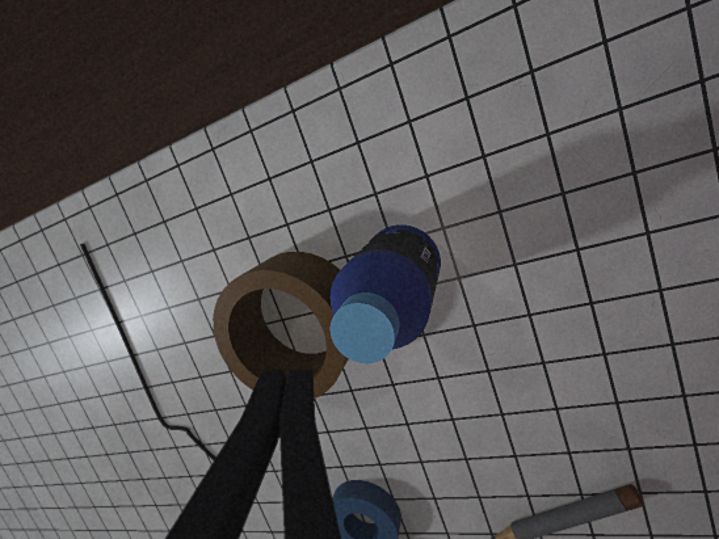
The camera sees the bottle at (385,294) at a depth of eighteen centimetres.
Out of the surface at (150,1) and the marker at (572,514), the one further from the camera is the surface at (150,1).
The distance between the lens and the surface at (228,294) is twenty-seven centimetres.
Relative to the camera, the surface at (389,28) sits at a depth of eighty-three centimetres.
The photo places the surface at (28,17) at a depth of one hundred six centimetres.
